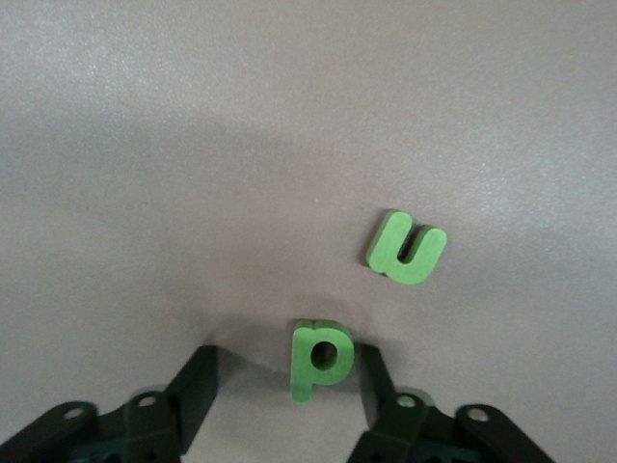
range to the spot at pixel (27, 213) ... 6 in
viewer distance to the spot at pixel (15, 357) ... 6 in
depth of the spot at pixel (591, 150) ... 5 in
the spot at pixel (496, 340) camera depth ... 6 in
